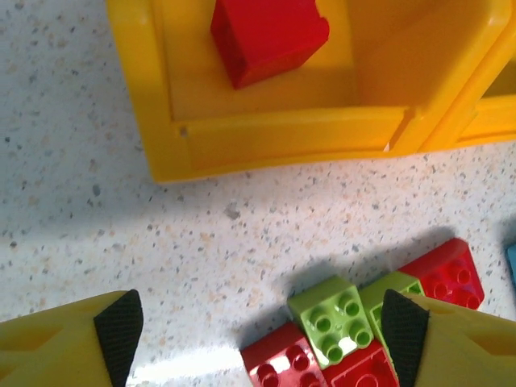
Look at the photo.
### How far ahead of your fingertips is the red brick at [443, 274], counting only the way the gripper faces, in centimetres? A rough figure will do. Answer in a sentence.
The red brick at [443, 274] lies ahead of the gripper tips, along the gripper axis, by 6 cm.

### Left of the end effector or right of it, where's the red brick at [443, 274]? Answer in a sentence.
To center on the red brick at [443, 274], the arm must translate right.

